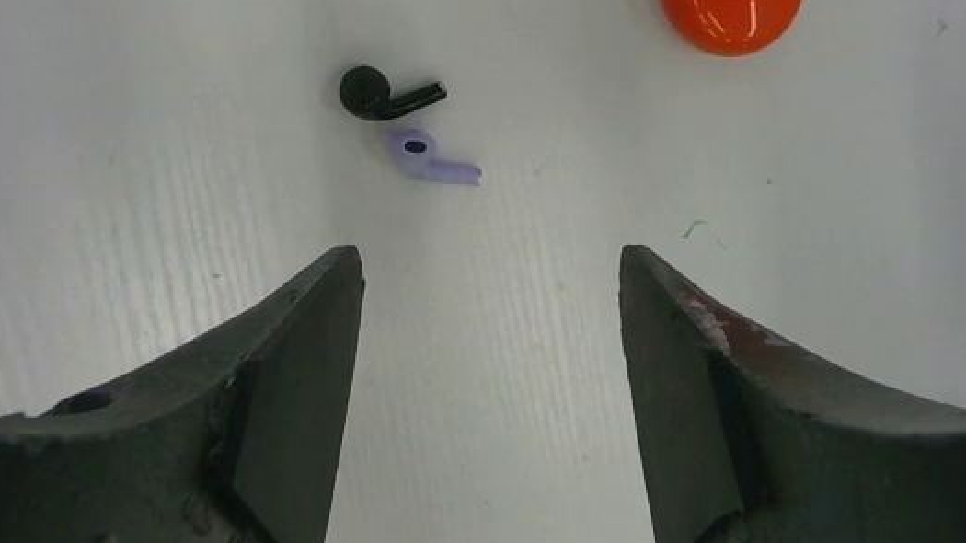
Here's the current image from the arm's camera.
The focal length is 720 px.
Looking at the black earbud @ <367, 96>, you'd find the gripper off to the right in this shot.
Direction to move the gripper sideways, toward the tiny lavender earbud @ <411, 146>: left.
